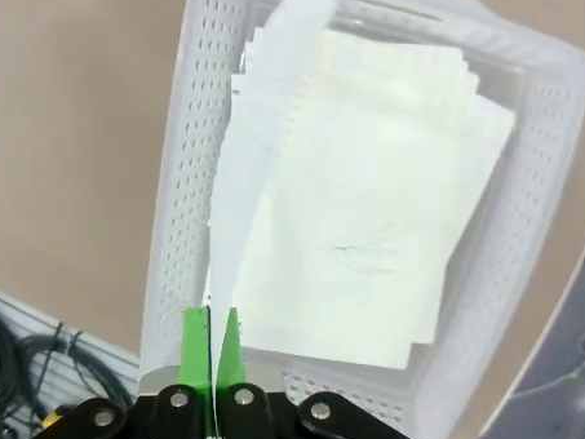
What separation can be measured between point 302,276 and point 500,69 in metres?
0.198

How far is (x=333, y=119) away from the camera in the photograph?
0.991 feet

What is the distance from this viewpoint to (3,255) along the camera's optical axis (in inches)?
15.80

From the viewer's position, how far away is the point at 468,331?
0.290 meters

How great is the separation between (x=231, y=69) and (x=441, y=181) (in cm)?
15.6

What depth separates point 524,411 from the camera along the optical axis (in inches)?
50.82

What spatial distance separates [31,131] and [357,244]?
283mm

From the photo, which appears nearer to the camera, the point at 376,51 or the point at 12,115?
the point at 376,51

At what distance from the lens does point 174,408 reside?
0.099 m

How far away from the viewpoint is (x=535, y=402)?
1.275 m

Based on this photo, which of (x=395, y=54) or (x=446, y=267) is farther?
(x=446, y=267)

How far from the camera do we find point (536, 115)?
0.250 metres

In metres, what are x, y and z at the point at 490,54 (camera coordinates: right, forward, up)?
(0.121, 0.257, 0.099)

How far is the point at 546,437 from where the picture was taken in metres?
1.301

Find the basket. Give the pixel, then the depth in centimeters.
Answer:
(180, 207), 28.5 centimeters

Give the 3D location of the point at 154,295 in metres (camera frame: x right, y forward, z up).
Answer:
(-0.087, 0.284, -0.048)

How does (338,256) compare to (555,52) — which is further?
(338,256)

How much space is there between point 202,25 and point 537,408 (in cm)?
151.3
